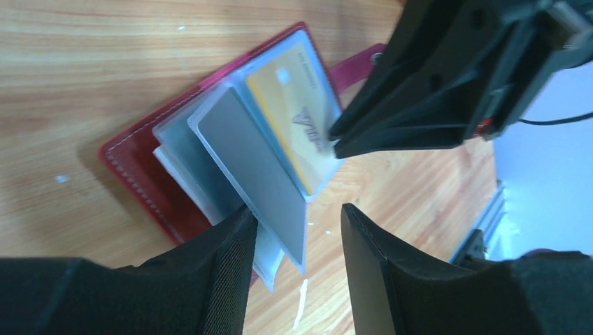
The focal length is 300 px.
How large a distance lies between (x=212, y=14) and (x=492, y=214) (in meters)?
0.618

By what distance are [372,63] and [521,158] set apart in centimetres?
52.4

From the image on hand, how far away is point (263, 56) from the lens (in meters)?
0.175

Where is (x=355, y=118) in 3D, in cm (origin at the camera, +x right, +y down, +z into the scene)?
(3.4, -3.3, 19.2)

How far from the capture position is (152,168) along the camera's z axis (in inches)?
5.48

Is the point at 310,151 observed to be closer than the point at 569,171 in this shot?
Yes

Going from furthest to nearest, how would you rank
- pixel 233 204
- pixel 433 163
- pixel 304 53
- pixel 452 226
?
pixel 452 226 > pixel 433 163 > pixel 304 53 > pixel 233 204

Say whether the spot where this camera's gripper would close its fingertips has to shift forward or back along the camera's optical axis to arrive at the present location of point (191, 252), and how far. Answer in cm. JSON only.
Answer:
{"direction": "back", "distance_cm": 6.5}

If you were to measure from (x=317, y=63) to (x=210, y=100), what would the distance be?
9.7 centimetres

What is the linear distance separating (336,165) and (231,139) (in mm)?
100

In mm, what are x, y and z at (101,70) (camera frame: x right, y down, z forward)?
(-85, -42, 127)

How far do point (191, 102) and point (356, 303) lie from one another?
0.389 ft

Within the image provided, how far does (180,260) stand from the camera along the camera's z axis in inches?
3.04

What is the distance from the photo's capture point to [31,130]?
0.111 m

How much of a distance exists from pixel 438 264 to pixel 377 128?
0.367 feet

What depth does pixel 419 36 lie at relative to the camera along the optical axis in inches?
6.09

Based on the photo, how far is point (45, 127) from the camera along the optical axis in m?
0.114

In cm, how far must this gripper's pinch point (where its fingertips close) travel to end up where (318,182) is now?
5.8

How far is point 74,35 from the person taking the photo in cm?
12.0

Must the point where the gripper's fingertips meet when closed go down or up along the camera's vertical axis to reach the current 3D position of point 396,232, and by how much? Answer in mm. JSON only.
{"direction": "down", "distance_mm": 45}

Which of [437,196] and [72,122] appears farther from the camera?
[437,196]

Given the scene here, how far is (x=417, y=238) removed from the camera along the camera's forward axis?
0.346 metres

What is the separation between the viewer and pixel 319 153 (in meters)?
0.205

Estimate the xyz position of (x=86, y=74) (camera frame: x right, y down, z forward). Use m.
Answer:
(-0.089, -0.040, 0.123)

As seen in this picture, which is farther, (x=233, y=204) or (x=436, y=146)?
(x=436, y=146)

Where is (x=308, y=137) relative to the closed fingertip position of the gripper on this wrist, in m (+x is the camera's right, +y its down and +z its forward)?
(0.005, -0.040, 0.047)

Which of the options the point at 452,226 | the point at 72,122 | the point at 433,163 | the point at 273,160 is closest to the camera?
the point at 72,122
